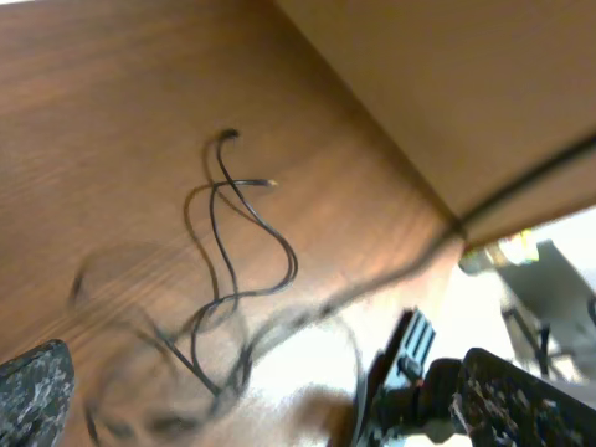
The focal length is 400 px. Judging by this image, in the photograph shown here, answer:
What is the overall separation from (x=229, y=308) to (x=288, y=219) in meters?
0.193

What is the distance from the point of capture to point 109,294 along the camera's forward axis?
0.440m

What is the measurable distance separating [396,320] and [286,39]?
63.5 centimetres

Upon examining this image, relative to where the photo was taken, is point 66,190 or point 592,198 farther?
point 592,198

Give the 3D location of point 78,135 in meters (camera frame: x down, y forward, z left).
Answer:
(-0.112, 0.499, 0.281)

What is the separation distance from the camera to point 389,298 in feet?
2.362

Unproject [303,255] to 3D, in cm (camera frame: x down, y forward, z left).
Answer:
(5.0, 64.1, -0.8)

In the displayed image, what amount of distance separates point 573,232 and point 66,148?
2.783m

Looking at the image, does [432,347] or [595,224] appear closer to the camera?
[432,347]

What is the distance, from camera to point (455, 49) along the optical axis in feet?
2.649

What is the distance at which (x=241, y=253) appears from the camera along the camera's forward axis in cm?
57.1

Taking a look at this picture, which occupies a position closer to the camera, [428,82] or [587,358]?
[428,82]

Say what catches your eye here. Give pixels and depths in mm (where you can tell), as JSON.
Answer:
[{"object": "brown cardboard panel", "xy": [472, 86], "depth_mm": 825}, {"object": "cables", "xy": [236, 242]}]

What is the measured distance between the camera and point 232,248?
0.566 m

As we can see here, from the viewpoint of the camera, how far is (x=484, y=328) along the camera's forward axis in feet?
8.202

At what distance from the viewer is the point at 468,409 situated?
95 millimetres

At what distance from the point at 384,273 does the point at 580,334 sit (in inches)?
106.83

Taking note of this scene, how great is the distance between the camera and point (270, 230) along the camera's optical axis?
62.3 centimetres
